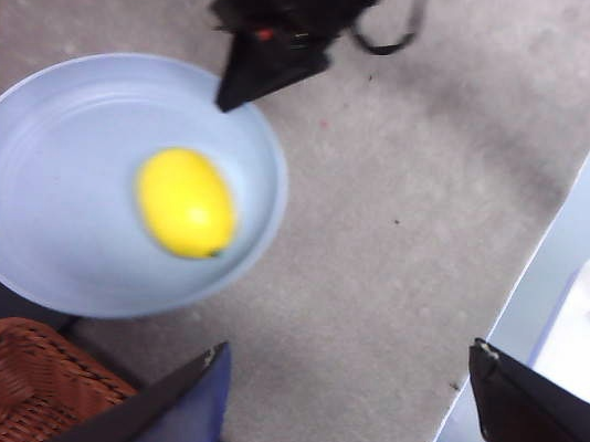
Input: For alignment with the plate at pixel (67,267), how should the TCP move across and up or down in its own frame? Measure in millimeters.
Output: To line the gripper up with the plate at pixel (67,267) in its own frame, it should move 220 mm left and 74 mm down.
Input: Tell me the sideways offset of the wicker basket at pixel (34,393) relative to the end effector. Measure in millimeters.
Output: For the wicker basket at pixel (34,393): 226 mm left.
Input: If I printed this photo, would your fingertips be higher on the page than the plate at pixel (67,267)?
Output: No.
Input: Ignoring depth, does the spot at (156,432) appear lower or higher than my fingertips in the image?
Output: In the image, the spot at (156,432) appears lower than the fingertips.
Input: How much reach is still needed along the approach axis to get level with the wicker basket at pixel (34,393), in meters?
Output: Something like 0.187 m.
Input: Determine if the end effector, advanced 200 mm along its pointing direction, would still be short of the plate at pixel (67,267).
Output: Yes.
